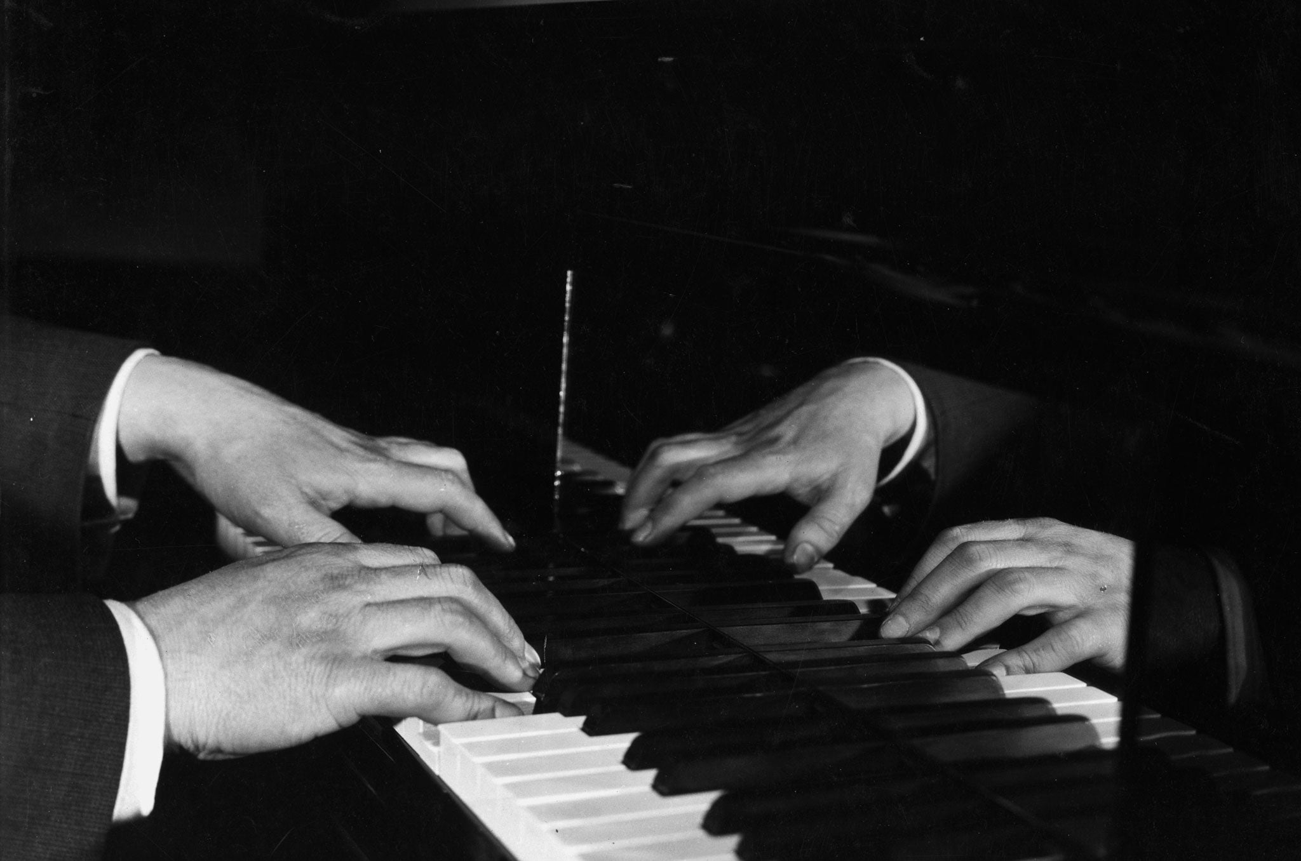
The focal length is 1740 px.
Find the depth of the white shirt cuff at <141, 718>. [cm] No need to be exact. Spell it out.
Sixty-six centimetres
